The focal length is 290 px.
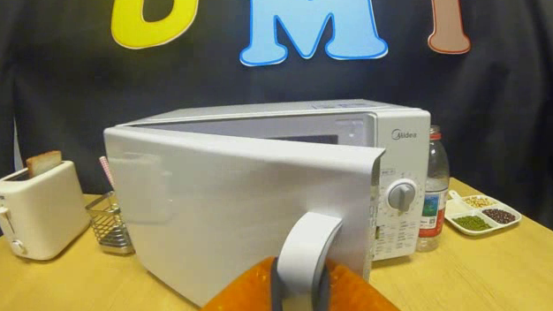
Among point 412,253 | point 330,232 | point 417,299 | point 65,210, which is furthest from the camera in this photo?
point 65,210

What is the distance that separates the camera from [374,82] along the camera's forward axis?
2.076 feet

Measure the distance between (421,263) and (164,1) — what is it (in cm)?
85.7

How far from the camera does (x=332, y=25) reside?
23.73 inches

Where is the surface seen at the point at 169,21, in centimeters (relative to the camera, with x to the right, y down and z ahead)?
(-28.1, -38.5, 62.8)

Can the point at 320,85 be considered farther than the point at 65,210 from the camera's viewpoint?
Yes

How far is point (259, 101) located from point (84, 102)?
521mm

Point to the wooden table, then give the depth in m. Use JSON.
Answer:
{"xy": [522, 282], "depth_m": 0.240}

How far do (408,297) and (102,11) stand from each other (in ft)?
3.317

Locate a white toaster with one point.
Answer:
[36, 211]

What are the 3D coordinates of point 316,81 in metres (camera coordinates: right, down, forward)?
(0.091, -0.194, 0.640)

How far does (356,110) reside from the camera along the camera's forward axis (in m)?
0.329

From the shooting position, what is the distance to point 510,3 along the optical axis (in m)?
0.530

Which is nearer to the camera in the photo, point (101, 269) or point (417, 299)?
point (417, 299)

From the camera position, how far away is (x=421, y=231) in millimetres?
373

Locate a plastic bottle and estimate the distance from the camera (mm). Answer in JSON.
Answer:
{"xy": [435, 188], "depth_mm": 358}

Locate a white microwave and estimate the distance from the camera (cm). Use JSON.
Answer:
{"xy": [399, 146], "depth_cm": 31.6}

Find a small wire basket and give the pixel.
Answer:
(113, 225)

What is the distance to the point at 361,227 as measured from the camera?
12.5 cm

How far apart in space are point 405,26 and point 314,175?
660 millimetres

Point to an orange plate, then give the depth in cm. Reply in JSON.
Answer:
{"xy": [367, 307], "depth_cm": 8.7}

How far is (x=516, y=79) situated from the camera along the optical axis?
0.583 meters

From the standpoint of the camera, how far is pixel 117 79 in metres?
0.674
